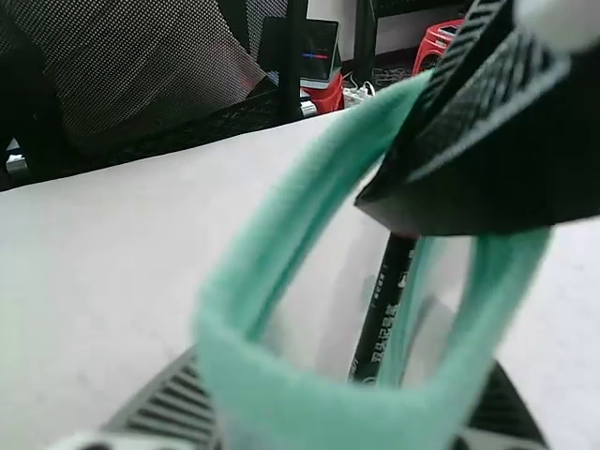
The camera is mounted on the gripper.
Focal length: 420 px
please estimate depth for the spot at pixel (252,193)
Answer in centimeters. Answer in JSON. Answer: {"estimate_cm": 38.8}
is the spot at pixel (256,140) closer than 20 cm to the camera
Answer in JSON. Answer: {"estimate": false}
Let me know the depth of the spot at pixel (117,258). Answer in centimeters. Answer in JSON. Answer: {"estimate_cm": 34.4}
